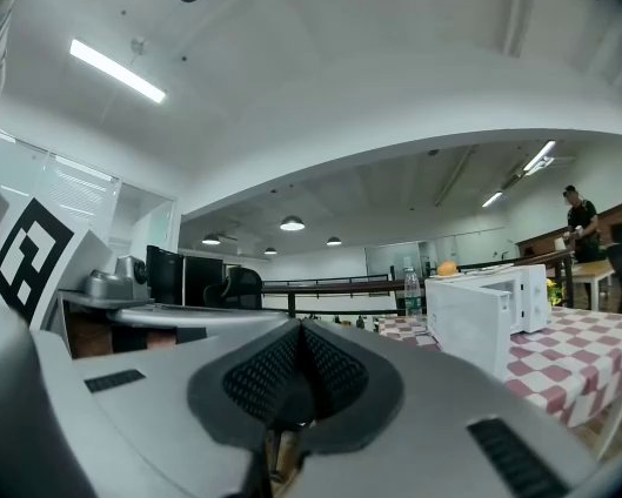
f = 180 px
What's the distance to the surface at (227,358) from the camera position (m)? 0.06 m
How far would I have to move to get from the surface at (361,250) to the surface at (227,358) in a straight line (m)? 5.96 m
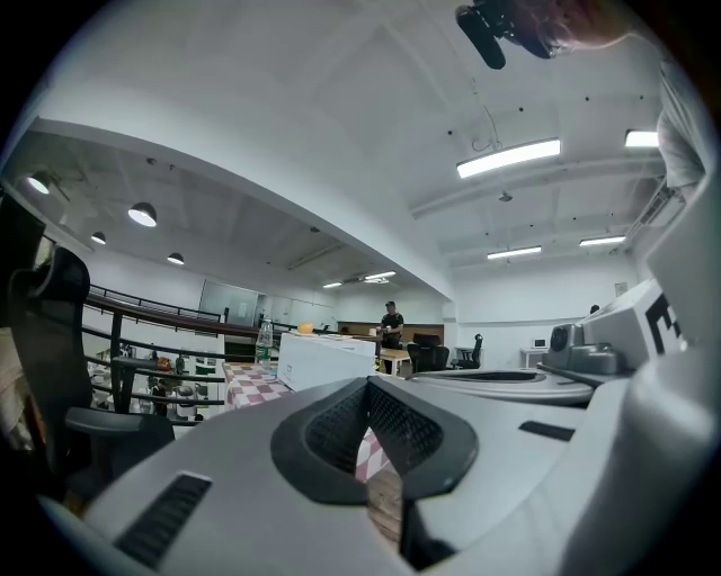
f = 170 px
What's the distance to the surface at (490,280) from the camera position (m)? 4.36 m
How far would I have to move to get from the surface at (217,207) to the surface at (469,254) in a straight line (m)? 6.43 m
